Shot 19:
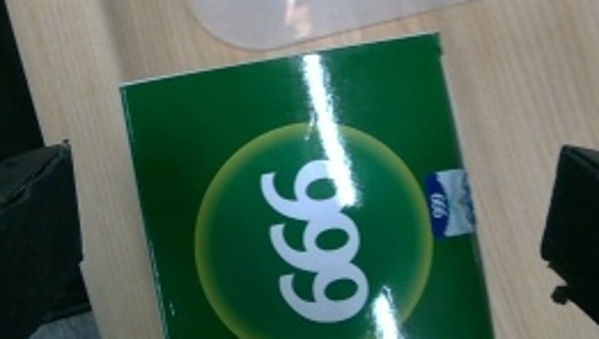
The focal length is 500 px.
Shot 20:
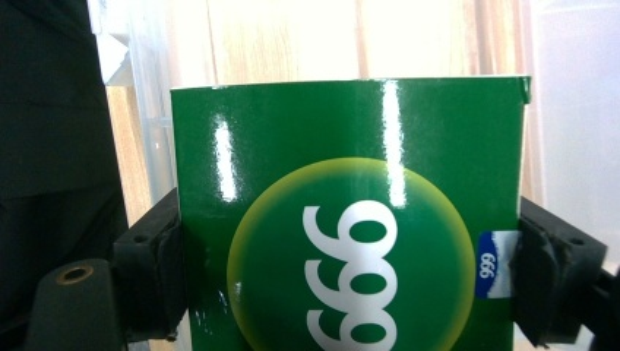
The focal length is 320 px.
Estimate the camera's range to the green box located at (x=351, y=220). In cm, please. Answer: 7 centimeters
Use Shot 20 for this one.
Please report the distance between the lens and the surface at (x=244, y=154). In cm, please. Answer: 7 centimeters
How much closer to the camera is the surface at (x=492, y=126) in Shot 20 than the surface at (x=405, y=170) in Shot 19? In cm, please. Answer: 5 centimeters
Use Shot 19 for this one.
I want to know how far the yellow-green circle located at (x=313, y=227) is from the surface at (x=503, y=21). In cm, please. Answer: 14 centimeters
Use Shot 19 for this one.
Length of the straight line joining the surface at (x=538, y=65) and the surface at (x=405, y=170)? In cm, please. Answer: 12 centimeters
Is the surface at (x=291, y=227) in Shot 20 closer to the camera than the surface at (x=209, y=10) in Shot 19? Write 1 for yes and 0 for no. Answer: 1
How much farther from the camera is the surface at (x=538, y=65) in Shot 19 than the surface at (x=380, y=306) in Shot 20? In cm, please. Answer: 13 centimeters
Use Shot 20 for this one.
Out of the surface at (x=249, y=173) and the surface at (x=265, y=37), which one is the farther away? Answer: the surface at (x=265, y=37)
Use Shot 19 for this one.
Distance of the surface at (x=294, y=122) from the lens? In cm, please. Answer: 11 centimeters
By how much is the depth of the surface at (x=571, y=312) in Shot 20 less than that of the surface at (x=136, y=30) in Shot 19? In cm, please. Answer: 11 centimeters
